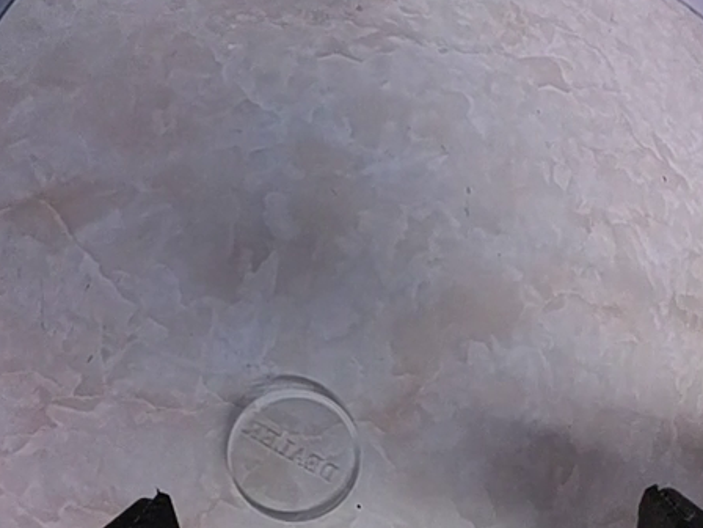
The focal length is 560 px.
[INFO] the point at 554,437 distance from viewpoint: 28.4cm
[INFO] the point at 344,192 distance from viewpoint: 28.6cm
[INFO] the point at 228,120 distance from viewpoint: 27.9cm
